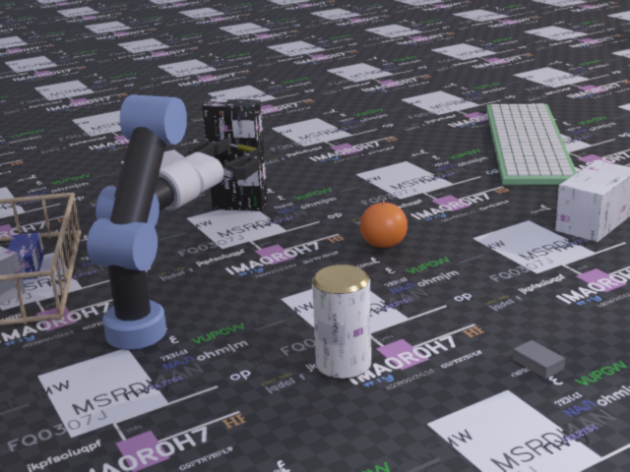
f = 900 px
I want to know how far the keyboard at [529, 145] is from the camera. I need it in m.

~1.70 m

please estimate depth for the box at [240, 131]
I need it in m.

~1.46 m

What distance separates the can at [342, 321] from the camera? I need it in m.

~1.02 m

